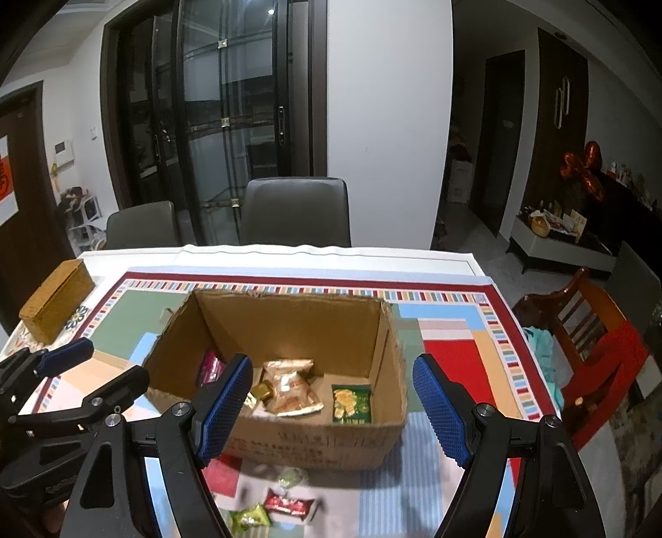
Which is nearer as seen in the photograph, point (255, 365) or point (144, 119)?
point (255, 365)

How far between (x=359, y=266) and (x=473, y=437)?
1.750 feet

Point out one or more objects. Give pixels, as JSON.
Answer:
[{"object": "door", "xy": [1, 182]}]

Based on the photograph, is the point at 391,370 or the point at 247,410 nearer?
the point at 391,370

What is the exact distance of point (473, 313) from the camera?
1.501ft

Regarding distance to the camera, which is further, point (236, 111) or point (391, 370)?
point (236, 111)

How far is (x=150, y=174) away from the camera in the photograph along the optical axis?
1672 millimetres

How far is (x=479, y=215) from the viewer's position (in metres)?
2.84

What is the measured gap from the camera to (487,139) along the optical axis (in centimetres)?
248.7

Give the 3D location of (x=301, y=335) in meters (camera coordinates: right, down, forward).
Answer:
(-0.036, 0.080, 0.307)

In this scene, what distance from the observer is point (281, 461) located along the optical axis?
0.715ft

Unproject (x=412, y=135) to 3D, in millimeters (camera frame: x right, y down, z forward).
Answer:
(388, -645, 1092)

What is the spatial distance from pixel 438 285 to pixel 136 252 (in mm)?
894

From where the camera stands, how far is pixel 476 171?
2.78m

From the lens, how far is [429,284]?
537mm

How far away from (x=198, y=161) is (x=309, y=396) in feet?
5.17

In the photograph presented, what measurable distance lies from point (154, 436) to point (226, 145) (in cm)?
156.9

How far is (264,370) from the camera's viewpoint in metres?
0.35
